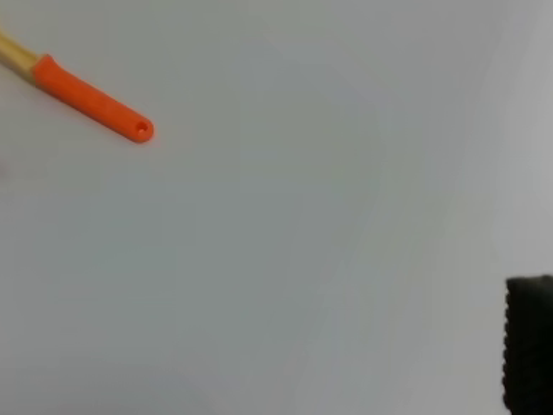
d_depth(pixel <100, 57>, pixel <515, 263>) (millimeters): 69
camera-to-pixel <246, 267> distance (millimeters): 371
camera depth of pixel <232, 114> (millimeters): 424
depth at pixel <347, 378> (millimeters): 342
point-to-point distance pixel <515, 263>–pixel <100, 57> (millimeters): 229
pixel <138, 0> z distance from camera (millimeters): 473
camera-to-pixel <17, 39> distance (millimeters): 451
